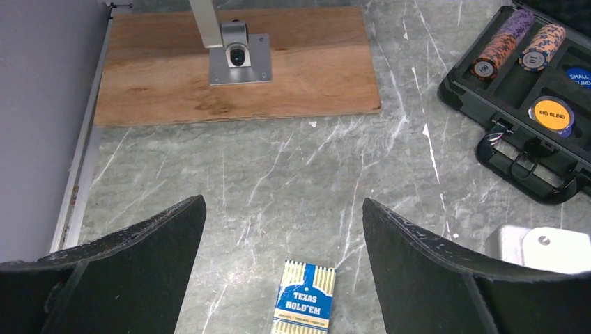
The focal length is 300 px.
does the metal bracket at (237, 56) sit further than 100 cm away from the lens no
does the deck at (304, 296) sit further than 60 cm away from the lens no
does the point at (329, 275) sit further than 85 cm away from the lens no
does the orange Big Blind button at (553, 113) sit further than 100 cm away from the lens no
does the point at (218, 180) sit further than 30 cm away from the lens yes
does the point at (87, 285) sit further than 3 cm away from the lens yes
